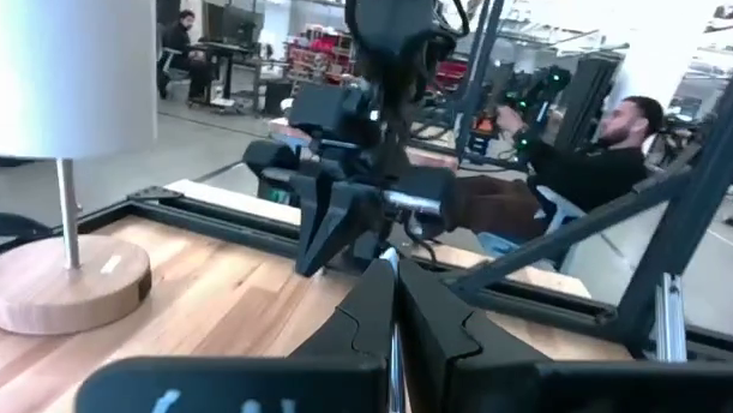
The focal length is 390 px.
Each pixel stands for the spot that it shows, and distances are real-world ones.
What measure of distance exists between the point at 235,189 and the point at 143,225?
8.502 ft

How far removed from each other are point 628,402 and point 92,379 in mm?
49

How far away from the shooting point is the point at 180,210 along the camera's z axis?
1.968ft

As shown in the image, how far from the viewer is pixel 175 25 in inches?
165.80

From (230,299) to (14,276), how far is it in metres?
0.199

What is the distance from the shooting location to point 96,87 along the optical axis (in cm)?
29.5

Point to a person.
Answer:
(601, 162)

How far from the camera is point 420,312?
3.01 inches

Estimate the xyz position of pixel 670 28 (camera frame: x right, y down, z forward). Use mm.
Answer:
(2730, -1602, 3509)

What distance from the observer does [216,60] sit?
4.596 meters

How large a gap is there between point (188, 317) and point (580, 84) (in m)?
3.028

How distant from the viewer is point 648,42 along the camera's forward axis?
3.595 m

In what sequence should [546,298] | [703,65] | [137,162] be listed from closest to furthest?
[546,298] → [137,162] → [703,65]

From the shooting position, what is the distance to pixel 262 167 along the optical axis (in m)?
0.344

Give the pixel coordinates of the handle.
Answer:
(392, 347)

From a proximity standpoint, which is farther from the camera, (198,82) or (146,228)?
(198,82)

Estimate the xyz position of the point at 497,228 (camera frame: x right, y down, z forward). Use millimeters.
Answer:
(601, 103, 1791)

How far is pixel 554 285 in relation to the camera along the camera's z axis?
0.618 m

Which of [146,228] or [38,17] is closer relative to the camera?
[38,17]
